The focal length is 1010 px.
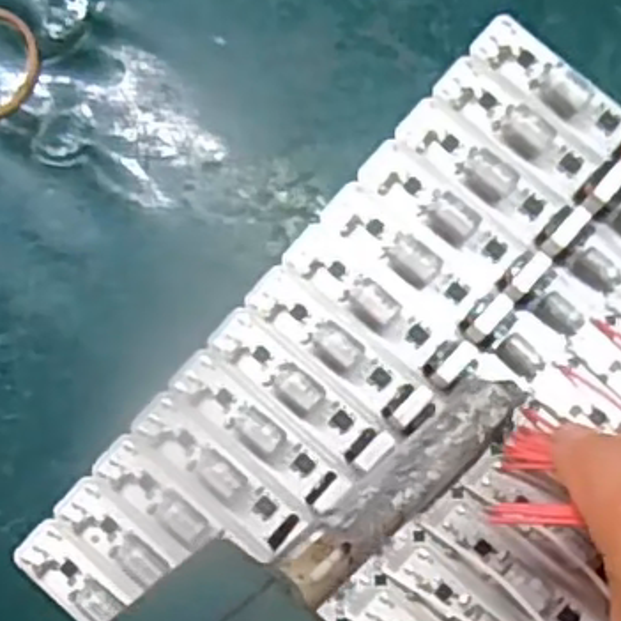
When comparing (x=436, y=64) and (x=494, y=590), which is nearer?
(x=494, y=590)

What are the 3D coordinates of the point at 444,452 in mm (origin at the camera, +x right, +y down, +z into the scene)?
(28, 29, 210)

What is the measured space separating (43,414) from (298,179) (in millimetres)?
92

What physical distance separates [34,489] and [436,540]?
4.15 inches

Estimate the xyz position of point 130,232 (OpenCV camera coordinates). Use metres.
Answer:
(-0.049, -0.021, 0.274)

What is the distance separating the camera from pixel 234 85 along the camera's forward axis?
28.2 cm

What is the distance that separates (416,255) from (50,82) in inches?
4.34

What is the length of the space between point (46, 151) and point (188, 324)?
62 millimetres

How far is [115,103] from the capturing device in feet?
0.920

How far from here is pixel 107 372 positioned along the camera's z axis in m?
0.266

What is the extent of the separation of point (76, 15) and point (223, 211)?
2.67 inches

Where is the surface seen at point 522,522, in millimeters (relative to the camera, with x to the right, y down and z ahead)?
(54, 55, 259)

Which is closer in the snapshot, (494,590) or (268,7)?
(494,590)

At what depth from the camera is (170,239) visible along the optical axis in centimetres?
27.4

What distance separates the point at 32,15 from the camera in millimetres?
283

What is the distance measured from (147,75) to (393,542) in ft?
0.464

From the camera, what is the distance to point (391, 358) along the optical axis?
0.875ft

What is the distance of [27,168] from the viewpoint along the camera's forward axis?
0.276m

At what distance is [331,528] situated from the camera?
18.5 cm

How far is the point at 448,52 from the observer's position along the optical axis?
0.287 metres
